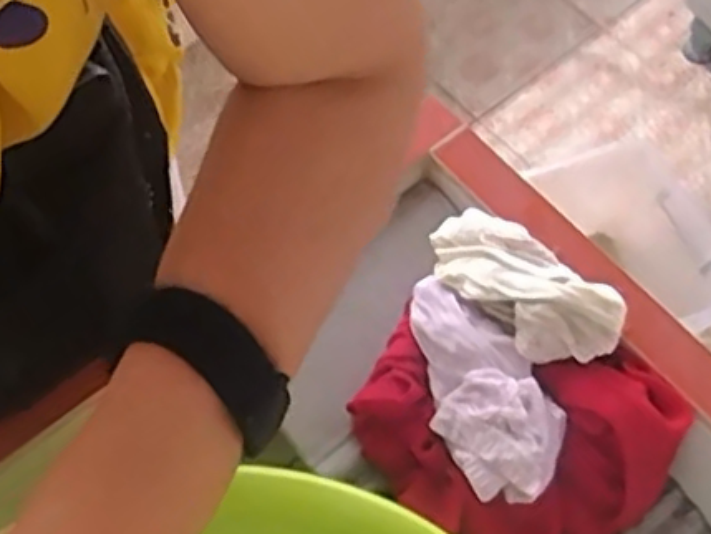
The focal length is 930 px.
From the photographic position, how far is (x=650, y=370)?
0.55 meters

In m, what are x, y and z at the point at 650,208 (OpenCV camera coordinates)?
(0.401, -0.080, 1.269)

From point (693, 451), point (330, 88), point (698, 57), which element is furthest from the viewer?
point (698, 57)

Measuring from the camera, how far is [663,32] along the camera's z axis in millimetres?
1547

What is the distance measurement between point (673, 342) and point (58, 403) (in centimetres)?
37.1

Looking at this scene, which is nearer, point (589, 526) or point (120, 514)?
point (120, 514)

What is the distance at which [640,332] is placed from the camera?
0.57m

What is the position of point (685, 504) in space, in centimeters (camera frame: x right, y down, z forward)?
(21.4, 15.4, 60.6)

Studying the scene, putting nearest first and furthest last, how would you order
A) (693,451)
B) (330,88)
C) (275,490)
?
(330,88)
(275,490)
(693,451)

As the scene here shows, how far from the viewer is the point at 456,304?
0.55m

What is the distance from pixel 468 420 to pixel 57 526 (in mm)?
301

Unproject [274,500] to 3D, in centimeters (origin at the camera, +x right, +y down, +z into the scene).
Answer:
(-4.5, 13.0, 52.2)

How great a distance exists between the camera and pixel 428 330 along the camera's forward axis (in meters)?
0.55

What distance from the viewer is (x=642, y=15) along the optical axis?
61.80 inches

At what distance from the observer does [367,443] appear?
569 mm

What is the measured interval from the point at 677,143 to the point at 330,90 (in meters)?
1.25

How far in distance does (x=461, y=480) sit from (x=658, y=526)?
0.484 ft

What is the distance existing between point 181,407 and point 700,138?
4.354ft

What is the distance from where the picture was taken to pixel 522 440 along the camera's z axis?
1.716ft

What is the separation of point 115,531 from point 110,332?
11.6 centimetres

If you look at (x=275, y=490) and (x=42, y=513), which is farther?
(x=275, y=490)

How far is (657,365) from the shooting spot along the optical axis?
562mm

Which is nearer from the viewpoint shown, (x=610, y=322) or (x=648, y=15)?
(x=610, y=322)
